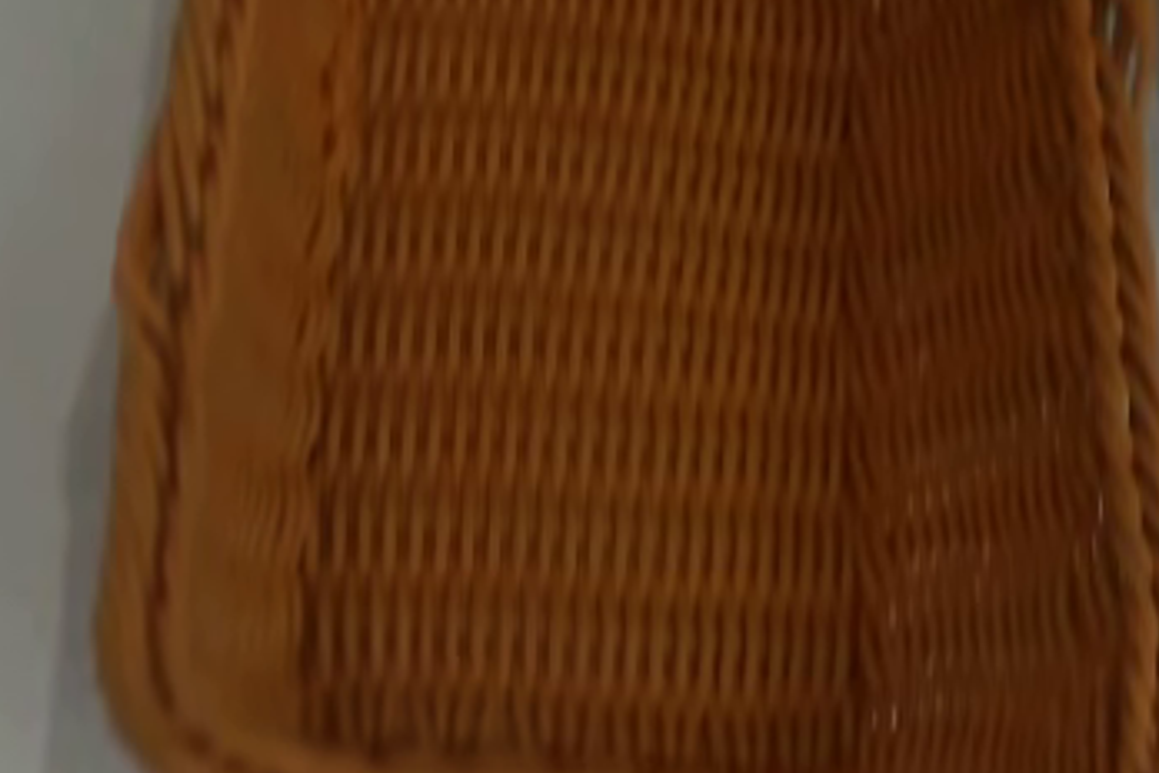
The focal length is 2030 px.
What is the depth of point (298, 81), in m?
0.428
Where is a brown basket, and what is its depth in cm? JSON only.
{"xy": [644, 444], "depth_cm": 45.5}
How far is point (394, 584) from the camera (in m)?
0.430
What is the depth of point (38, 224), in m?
0.448
